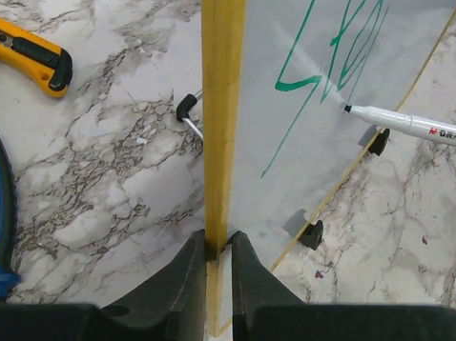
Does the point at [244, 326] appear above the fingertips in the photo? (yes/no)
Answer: No.
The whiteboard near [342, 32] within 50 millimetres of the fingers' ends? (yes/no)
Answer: no
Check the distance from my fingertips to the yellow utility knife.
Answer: 217 millimetres, roughly.
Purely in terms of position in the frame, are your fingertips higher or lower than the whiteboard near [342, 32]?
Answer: The fingertips are lower in the frame.
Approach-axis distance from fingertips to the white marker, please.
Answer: 58 millimetres from the fingertips.
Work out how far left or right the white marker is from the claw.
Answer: Approximately 94 millimetres right.
